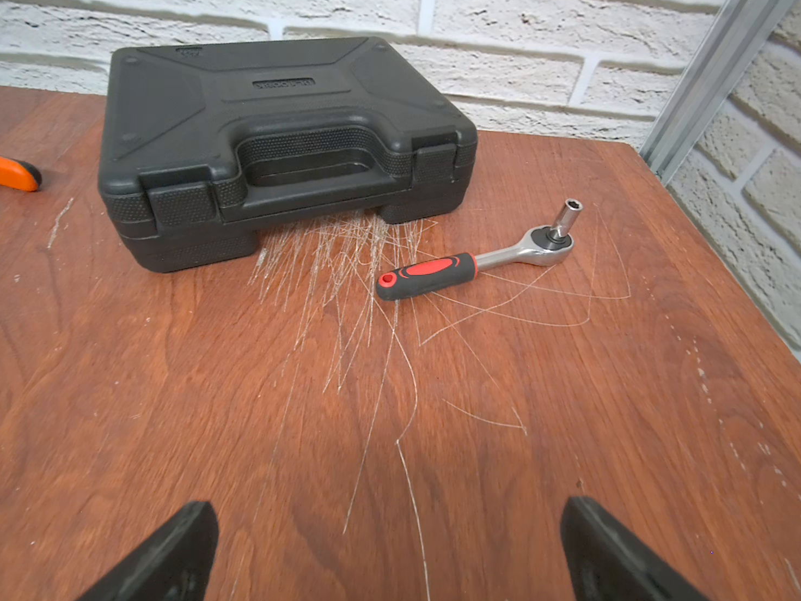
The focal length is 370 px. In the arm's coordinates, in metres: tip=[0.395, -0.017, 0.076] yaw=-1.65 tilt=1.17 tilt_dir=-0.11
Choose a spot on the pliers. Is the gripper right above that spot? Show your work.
Pliers: pixel (11, 172)
Spot straight below the gripper: (383, 565)
Gap right in the picture ≈ -0.268 m
Gap up in the picture ≈ 0.211 m
Picture right, in the arm's axes = (cos(yaw), sin(yaw)) = (cos(-1.65), sin(-1.65)) = (-0.079, -0.997)
Picture up, in the arm's axes = (-sin(yaw), cos(yaw)) = (0.997, -0.079)
Move = gap right · picture right + gap up · picture up = -0.268 · (-0.079, -0.997) + 0.211 · (0.997, -0.079) = (0.232, 0.251) m
New position = tip + move = (0.395, -0.017) + (0.232, 0.251) = (0.627, 0.234) m
Distance to move = √(0.232² + 0.251²) = 0.342 m
Lined up (within 0.02 m)? 0.342 ≥ 0.02, so no
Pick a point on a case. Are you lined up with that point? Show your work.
Case: pixel (254, 135)
Spot straight below the gripper: (383, 565)
Gap right in the picture ≈ -0.086 m
Gap up in the picture ≈ 0.194 m
Picture right, in the arm's axes = (cos(yaw), sin(yaw)) = (cos(-1.65), sin(-1.65)) = (-0.079, -0.997)
Picture up, in the arm's axes = (-sin(yaw), cos(yaw)) = (0.997, -0.079)
Move = gap right · picture right + gap up · picture up = -0.086 · (-0.079, -0.997) + 0.194 · (0.997, -0.079) = (0.200, 0.070) m
New position = tip + move = (0.395, -0.017) + (0.200, 0.070) = (0.595, 0.053) m
Distance to move = √(0.200² + 0.070²) = 0.212 m
Lined up (within 0.02 m)? 0.212 ≥ 0.02, so no
